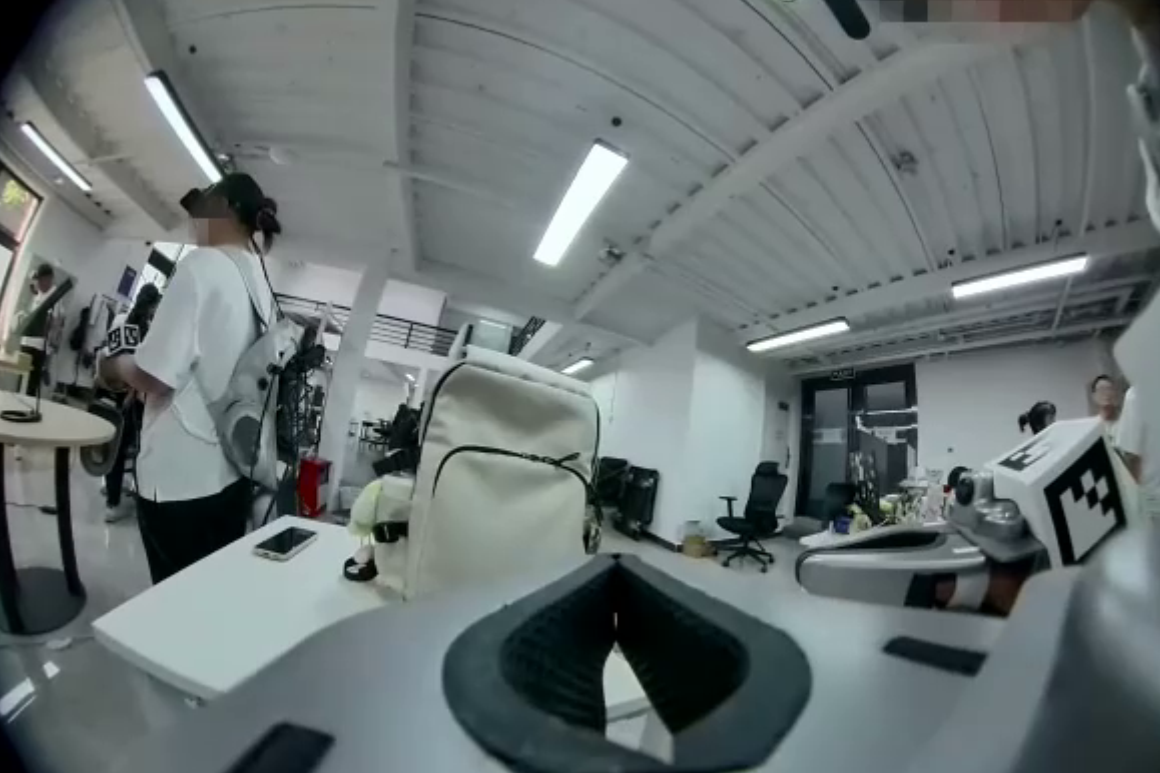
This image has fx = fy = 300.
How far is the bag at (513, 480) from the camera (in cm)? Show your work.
Physical size ≈ 26.5 cm
Opposite edges: (419, 468), (590, 491)
Size in pixels = √((590 − 419)² + (491 − 468)²) = 173 px
Distance = focal length × physical size / size in pixels = 300 × 26.5 / 173 = 46.0 cm
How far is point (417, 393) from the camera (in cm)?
496.4
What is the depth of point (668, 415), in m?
3.704
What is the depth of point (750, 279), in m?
2.767
